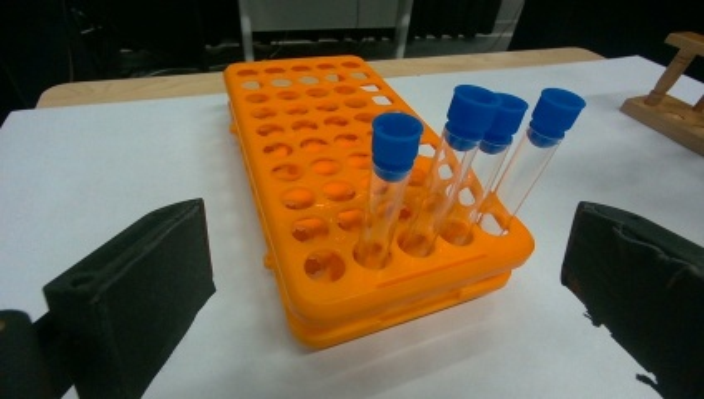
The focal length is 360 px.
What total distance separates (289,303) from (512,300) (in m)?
0.134

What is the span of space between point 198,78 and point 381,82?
237 millimetres

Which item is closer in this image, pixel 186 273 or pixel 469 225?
pixel 186 273

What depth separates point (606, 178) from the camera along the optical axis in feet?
1.018

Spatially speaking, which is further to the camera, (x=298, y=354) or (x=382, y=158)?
(x=298, y=354)

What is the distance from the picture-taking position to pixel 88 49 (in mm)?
1294

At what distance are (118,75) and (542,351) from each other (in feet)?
6.354

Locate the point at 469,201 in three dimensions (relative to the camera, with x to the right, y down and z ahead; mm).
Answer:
(54, 1, 166)

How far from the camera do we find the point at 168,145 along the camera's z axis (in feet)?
0.953

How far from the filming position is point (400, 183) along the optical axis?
12.8cm

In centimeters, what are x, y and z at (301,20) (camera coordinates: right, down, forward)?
(-23.0, -80.7, 161.8)

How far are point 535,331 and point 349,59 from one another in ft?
0.860

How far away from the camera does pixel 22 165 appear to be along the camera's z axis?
0.258 metres

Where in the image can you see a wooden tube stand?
(673,95)

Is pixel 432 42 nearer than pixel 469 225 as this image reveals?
No

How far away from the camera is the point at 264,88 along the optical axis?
10.80 inches

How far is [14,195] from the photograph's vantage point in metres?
0.236

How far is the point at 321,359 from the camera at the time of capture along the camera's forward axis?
0.175 metres
